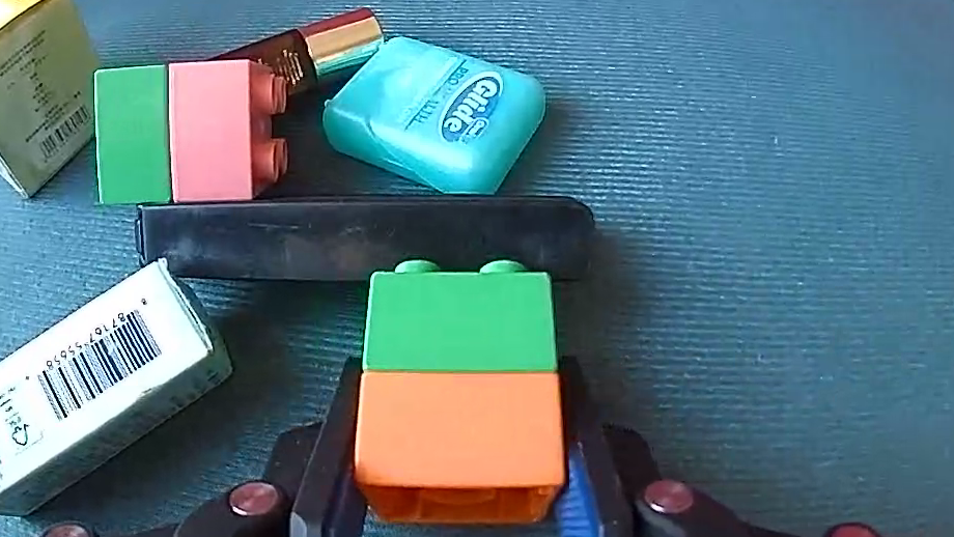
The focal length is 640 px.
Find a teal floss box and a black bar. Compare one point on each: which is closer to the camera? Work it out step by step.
Teal floss box: at (435, 116), depth ~ 15.4 cm
Black bar: at (367, 238), depth ~ 12.3 cm
Compare the depths: 12.3 < 15.4
Closer: black bar
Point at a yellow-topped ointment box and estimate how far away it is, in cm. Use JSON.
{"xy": [4, 78], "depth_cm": 13.9}
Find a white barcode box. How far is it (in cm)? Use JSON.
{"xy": [82, 389], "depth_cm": 10.1}
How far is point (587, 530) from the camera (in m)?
0.077
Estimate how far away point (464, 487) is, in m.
0.088
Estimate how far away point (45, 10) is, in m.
0.142
